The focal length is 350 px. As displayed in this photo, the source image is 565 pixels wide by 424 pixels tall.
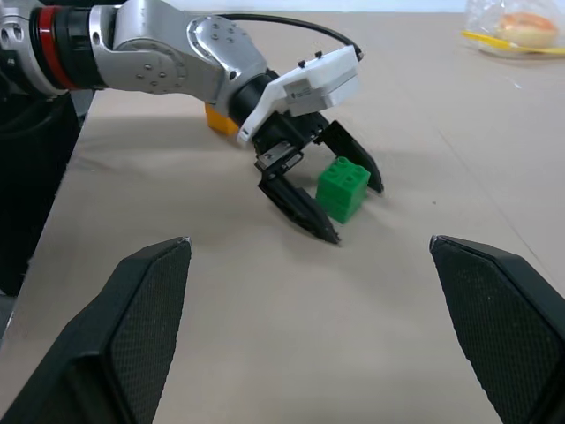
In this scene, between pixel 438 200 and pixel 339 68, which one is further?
pixel 438 200

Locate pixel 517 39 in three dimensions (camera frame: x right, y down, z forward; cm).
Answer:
(37.0, -26.5, 53.4)

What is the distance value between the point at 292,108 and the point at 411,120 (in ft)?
0.677

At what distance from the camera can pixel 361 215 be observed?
0.927 feet

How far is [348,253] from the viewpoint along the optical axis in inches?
10.02

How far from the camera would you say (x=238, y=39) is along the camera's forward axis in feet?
0.877

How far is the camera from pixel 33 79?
249 mm

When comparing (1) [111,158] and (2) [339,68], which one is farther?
(1) [111,158]

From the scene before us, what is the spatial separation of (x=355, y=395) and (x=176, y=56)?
242 mm

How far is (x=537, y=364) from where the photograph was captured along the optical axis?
62mm

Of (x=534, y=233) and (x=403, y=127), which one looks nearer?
(x=534, y=233)

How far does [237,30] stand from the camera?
0.270 meters

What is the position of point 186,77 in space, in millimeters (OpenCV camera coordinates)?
(-68, -99, 258)

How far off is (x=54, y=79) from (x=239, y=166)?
6.08 inches

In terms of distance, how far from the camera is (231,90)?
26.4cm

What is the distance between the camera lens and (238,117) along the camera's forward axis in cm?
27.2
